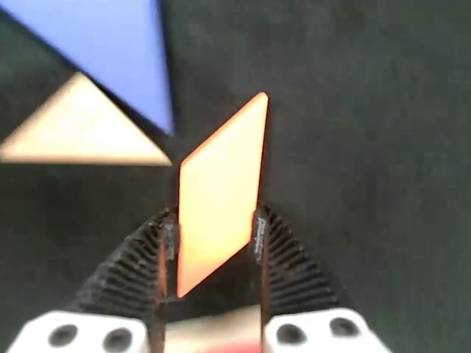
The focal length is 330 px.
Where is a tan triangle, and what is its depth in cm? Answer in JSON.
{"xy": [80, 135], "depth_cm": 11.2}
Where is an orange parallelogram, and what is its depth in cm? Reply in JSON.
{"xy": [220, 176], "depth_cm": 11.4}
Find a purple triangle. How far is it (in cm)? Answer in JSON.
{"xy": [110, 52], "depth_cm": 10.1}
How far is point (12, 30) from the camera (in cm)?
9.9
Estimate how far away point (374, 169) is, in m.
0.129
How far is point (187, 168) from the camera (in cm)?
11.5
